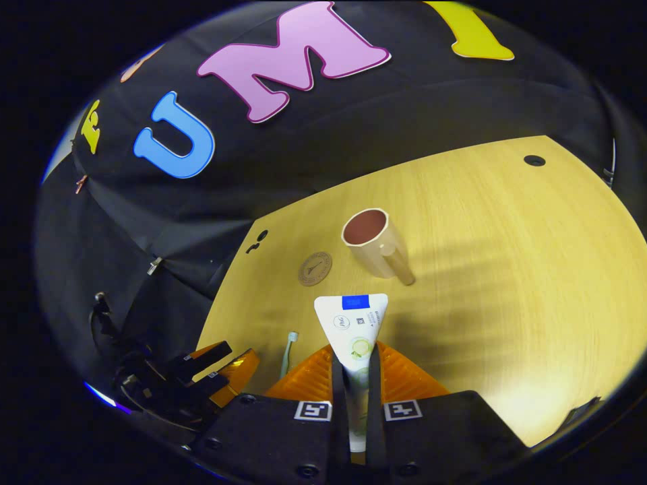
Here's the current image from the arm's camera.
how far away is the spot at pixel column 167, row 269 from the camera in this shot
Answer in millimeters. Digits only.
878
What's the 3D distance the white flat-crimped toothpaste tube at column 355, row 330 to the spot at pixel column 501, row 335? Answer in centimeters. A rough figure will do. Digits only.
22
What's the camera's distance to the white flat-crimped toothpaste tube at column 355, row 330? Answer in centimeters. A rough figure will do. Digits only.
11
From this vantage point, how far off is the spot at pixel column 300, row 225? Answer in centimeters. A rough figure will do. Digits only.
67
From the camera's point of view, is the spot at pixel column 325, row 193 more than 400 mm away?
Yes.
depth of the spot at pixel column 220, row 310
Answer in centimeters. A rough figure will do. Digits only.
69
